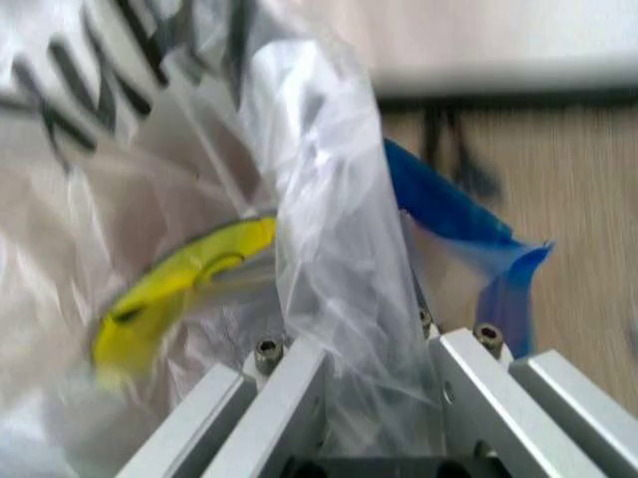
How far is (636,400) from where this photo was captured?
0.893ft

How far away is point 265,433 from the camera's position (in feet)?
0.208

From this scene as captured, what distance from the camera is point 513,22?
11.56 inches

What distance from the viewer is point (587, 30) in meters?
0.282

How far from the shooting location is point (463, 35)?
1.044 ft
